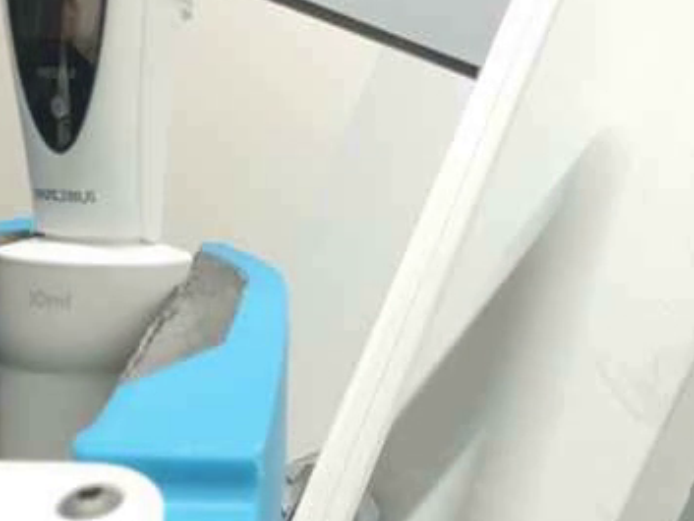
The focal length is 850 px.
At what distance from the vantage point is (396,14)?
0.349m

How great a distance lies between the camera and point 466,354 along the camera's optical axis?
425 mm

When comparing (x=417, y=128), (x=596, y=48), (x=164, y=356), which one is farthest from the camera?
(x=417, y=128)

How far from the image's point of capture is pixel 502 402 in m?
0.394

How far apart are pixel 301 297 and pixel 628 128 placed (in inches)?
11.22

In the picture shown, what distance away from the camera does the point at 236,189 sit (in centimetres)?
111.4

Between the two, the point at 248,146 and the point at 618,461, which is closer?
the point at 618,461

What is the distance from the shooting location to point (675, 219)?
13.26 inches

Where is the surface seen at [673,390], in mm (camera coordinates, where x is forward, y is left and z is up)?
(318, -120, -47)

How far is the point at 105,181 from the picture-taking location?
0.398 ft

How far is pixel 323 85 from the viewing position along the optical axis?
1090mm

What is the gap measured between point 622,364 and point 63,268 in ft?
0.886

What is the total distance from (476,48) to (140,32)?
0.819 ft

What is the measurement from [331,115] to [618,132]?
74.0 cm

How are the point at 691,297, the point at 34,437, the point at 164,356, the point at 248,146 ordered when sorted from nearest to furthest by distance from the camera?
the point at 164,356, the point at 34,437, the point at 691,297, the point at 248,146

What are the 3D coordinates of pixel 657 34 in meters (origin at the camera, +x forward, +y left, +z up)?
(0.372, -0.138, 0.101)

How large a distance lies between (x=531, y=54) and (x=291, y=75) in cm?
78.8

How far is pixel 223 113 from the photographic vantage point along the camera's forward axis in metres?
1.113

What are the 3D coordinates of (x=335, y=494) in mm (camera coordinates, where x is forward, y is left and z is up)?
(321, 4, -85)

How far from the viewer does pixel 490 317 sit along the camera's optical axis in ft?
1.370

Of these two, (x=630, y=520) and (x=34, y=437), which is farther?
(x=630, y=520)

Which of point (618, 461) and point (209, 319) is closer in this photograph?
point (209, 319)

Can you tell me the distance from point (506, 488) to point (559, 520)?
0.033 metres
